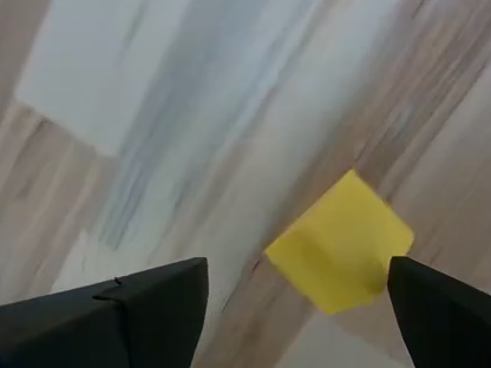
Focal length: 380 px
The gripper should point straight at the small yellow block seen at (332,253). How far must it move in each in-plane direction? Reply in plain English.
1.1 centimeters to the right and 0.4 centimeters up, then it's aligned.

Give the along-axis distance from the fingertip plane to the small yellow block seen at (332,253). Tell me briefly.
Roughly 0.7 centimeters.

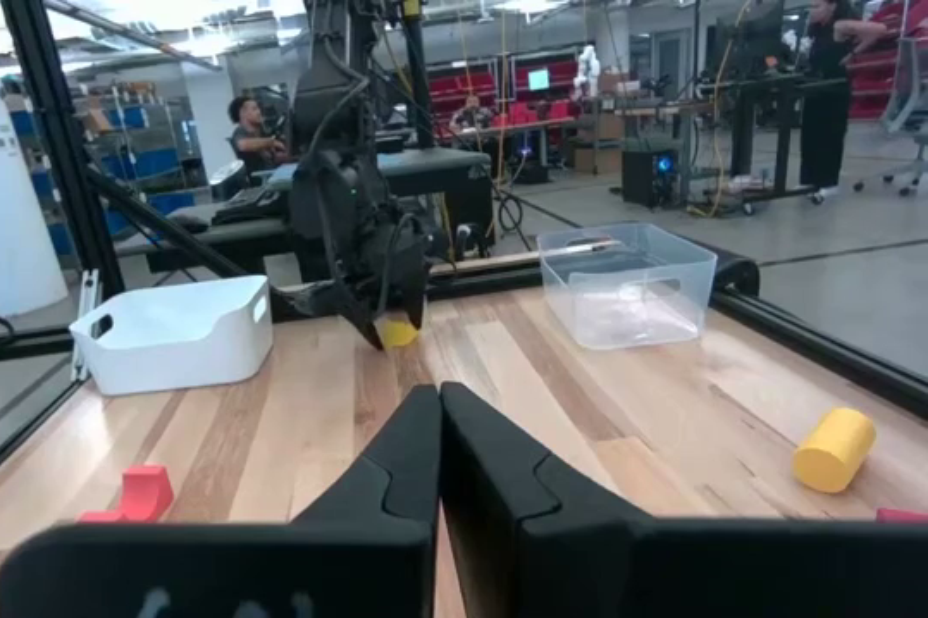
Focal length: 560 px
The gripper should point straight at the yellow cylinder block seen at (830,455). How far must it move in each in-plane direction? Reply in plain English.
25.4 centimeters to the right and 13.8 centimeters down, then it's aligned.

Give the along-axis distance from the fingertip plane to the yellow cylinder block seen at (830,455). Tell me briefly.
Roughly 18.2 centimeters.

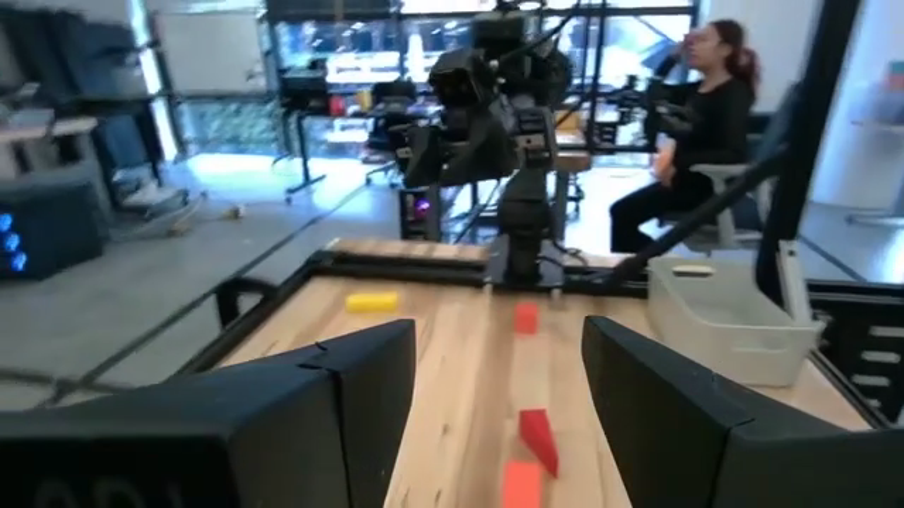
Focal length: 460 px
The gripper should point straight at the orange block seen at (523,480). How far must it move in each in-plane direction? Reply in plain English.
4.4 centimeters to the right and 24.4 centimeters down, then it's aligned.

Give the along-axis distance from the fingertip plane to the orange block seen at (523,480). Tell me briefly.
Roughly 19.3 centimeters.

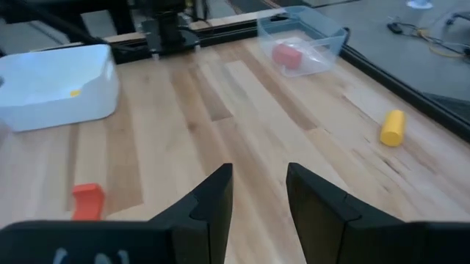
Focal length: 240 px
The gripper should point straight at the red block seen at (286,55). How far must it move in each in-plane direction? Reply in plain English.
8.8 centimeters to the right and 3.7 centimeters up, then it's aligned.

Give the along-axis distance from the fingertip plane to the red block seen at (286,55). Tell me briefly.
Roughly 42.2 centimeters.

